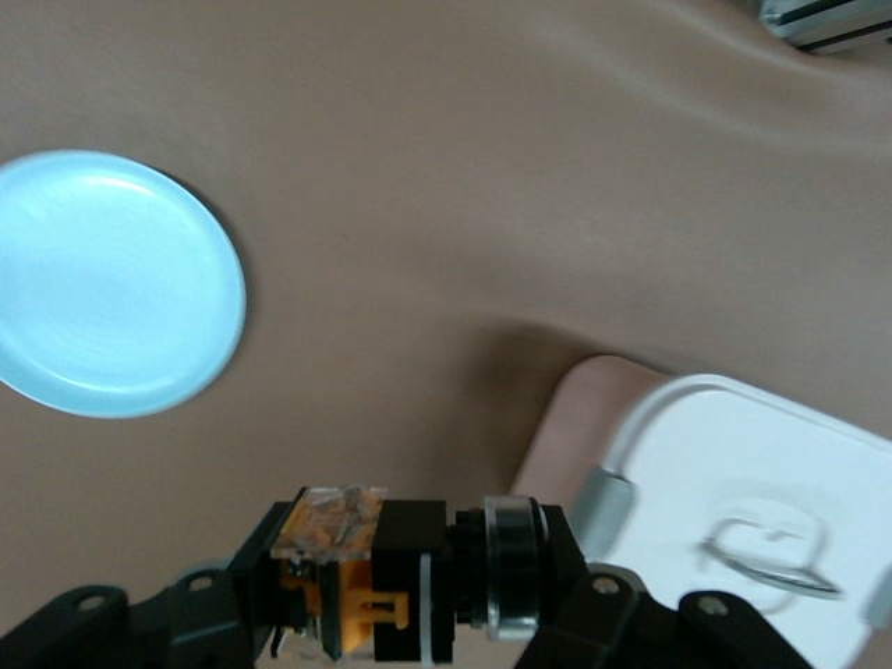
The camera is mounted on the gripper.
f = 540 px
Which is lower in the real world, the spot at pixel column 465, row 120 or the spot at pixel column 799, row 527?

The spot at pixel column 465, row 120

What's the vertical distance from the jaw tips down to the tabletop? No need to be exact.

12in

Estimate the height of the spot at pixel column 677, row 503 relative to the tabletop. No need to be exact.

6in

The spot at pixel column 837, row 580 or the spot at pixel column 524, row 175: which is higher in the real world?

The spot at pixel column 837, row 580

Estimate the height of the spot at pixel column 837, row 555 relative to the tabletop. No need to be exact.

6in

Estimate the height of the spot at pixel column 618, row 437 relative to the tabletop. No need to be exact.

6in

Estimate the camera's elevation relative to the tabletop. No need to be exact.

17in

